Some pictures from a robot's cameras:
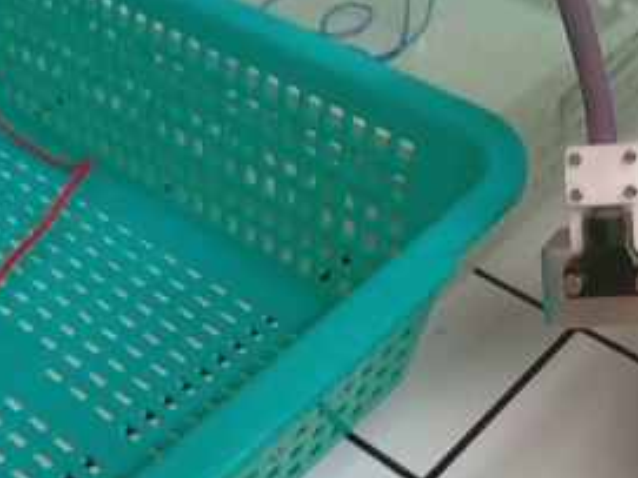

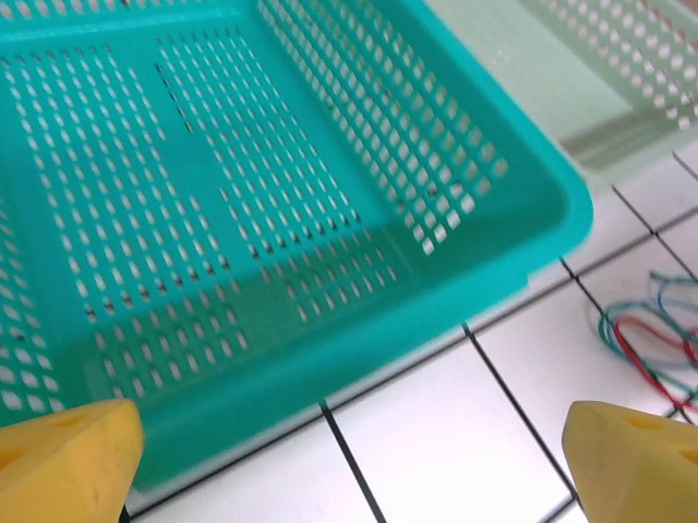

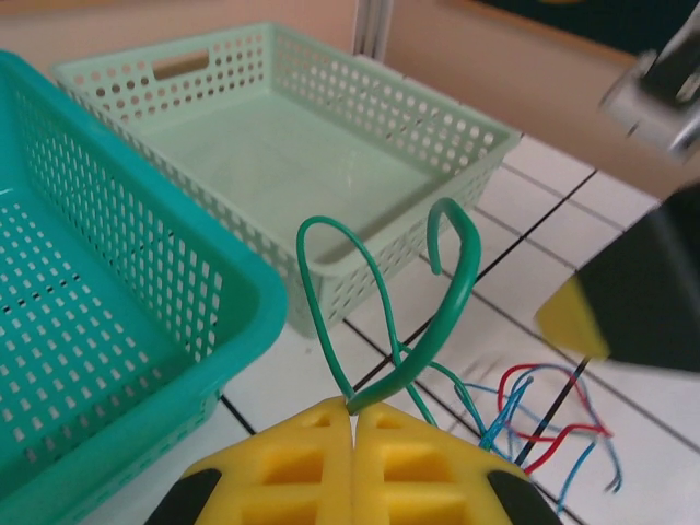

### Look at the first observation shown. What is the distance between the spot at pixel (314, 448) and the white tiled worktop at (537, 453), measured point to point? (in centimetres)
8cm

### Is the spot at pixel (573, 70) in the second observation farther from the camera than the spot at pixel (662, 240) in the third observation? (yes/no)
yes

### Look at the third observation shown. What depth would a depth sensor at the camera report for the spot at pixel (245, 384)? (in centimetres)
27cm

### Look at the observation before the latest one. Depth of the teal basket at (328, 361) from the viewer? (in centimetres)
13cm

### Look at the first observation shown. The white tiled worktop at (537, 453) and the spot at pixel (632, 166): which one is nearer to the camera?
the spot at pixel (632, 166)

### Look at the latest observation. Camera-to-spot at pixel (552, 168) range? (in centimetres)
51cm

